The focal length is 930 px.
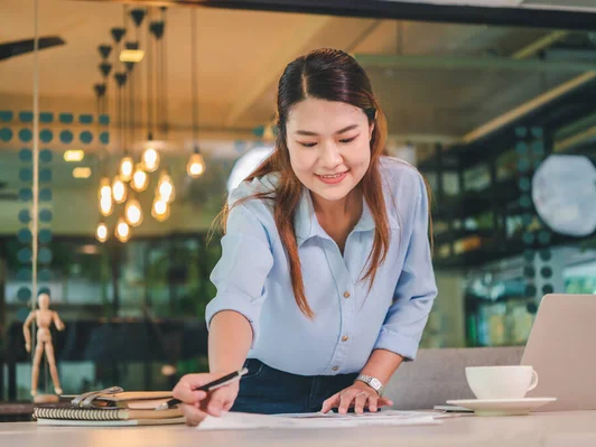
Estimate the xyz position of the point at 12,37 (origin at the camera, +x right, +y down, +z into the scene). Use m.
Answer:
(-1.31, -0.86, 4.26)

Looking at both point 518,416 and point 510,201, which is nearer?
point 518,416

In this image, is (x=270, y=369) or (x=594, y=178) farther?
(x=594, y=178)

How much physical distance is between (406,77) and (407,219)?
115 inches

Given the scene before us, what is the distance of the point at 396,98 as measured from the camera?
465cm

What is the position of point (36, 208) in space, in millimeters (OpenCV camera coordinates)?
(-1200, -67, 4244)

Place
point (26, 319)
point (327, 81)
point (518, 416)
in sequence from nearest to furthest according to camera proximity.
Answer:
point (518, 416), point (327, 81), point (26, 319)

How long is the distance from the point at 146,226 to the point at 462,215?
1.56 meters

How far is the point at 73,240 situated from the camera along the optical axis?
4.32 metres

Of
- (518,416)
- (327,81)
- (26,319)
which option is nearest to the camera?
(518,416)

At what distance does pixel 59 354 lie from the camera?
167 inches

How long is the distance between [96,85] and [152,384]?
1.47m

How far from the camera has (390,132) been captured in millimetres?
4647

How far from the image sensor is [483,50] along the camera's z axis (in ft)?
15.5

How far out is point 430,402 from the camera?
2195 mm

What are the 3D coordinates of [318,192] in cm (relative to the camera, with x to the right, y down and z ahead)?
(4, -6, 171)

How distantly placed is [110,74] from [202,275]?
109 cm

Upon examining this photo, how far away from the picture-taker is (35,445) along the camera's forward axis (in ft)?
2.89

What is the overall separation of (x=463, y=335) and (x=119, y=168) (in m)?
1.86

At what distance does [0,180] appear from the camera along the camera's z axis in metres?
4.21

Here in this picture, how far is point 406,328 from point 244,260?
397 millimetres

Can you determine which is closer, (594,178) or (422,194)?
(422,194)

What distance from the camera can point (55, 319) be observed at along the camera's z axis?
423 cm
